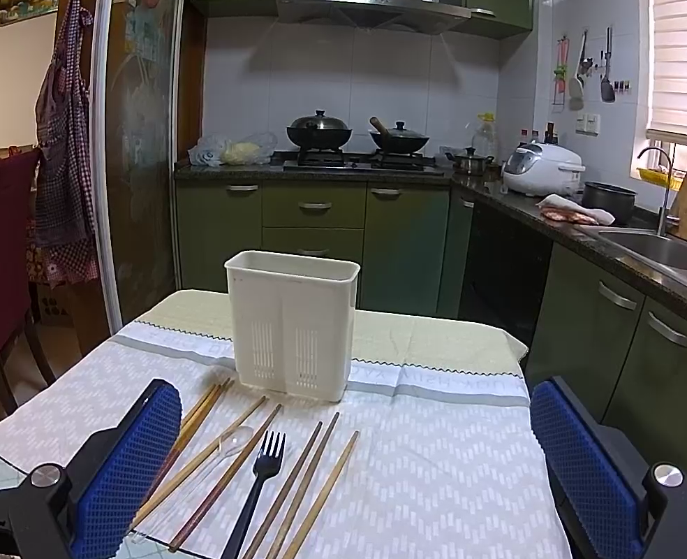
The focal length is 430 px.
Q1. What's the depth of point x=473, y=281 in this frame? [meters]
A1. Its depth is about 1.696 m.

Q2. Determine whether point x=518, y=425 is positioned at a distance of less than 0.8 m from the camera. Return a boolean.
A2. True

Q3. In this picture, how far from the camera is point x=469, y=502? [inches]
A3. Estimated at 13.9 in.

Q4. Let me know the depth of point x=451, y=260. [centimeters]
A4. Somewhere near 194.7 cm.

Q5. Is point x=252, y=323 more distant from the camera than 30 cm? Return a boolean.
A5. True

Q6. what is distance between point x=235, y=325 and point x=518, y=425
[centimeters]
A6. Around 35.0 cm, point to point.

